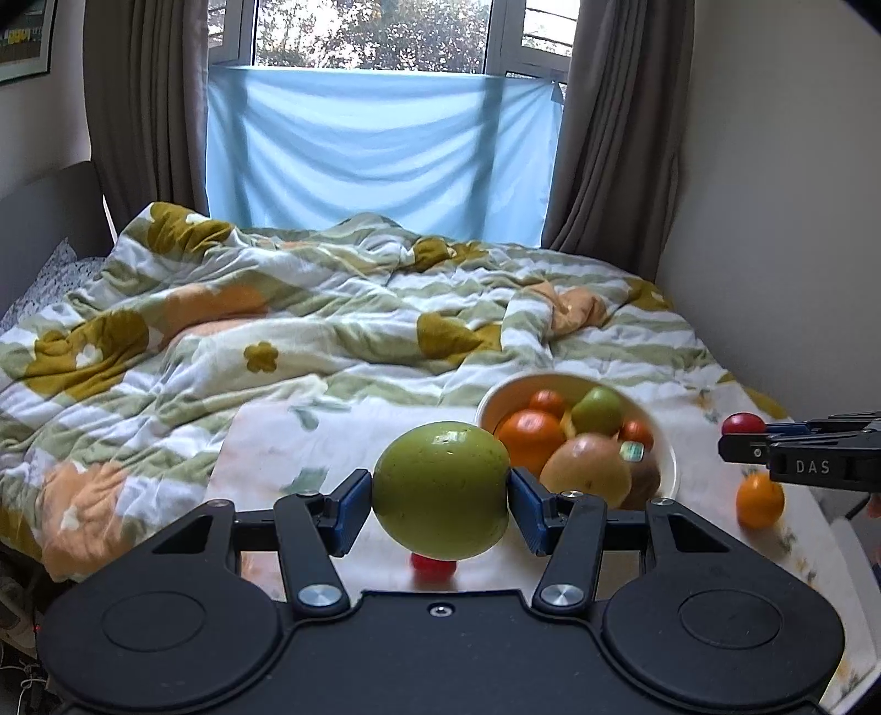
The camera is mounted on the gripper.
Which way could the orange @ (760, 498) slide in the image and risk hitting the green apple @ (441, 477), right or left?
=> left
Seen from the camera, does reaching the green apple from its left put the hand between the orange @ (760, 498) and the green apple?
=> no
Making a collage where they overlap and the real depth order is kept, which of the green apple or the red fruit @ (429, 569) goes behind?
=> the red fruit
